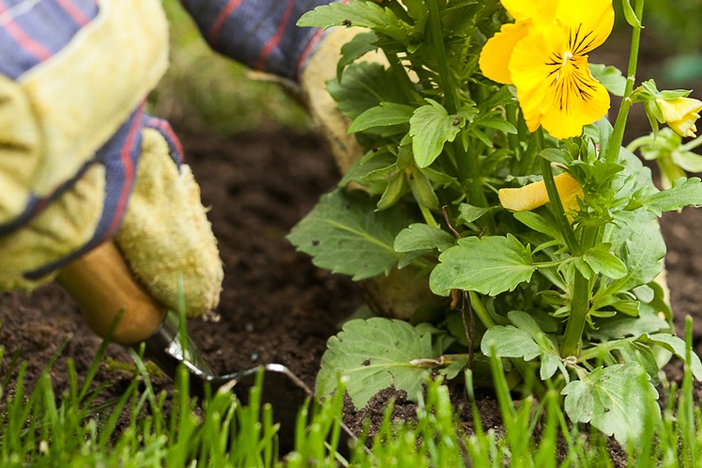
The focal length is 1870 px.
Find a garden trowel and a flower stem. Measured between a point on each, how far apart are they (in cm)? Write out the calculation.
Garden trowel: pixel (170, 345), depth ≈ 74.4 cm
Flower stem: pixel (627, 84), depth ≈ 67.8 cm
Gap across the image ≈ 20.9 cm
Depth gap = 74.4 - 67.8 = 6.6 cm
Straight-line distance = √(gap across the image² + depth gap²) = √(20.9² + 6.6²) = 21.9 cm
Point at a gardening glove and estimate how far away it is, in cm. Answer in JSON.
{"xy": [272, 9], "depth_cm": 78.0}
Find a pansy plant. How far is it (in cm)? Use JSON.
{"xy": [495, 133], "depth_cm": 74.9}
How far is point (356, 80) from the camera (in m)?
0.714
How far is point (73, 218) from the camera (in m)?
0.636
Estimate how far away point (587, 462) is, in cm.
69.4
